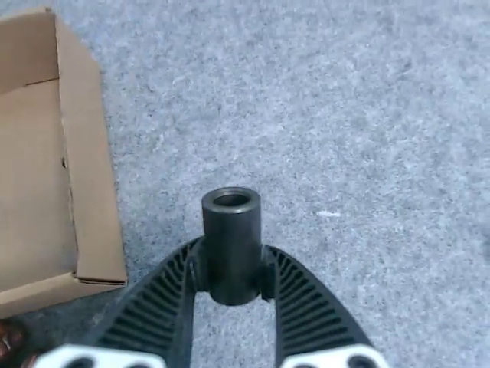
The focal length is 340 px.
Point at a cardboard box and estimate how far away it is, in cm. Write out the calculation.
Pixel: (62, 254)
Edges: (63, 23), (63, 301)
Apparent span = 301 − 23 = 278 px
True span ≈ 14.9 cm
Depth = focal length × true span ÷ apparent span = 340 × 14.9 ÷ 278 = 18.2 cm
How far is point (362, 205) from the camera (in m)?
0.193
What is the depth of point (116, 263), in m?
0.183
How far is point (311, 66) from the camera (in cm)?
22.2
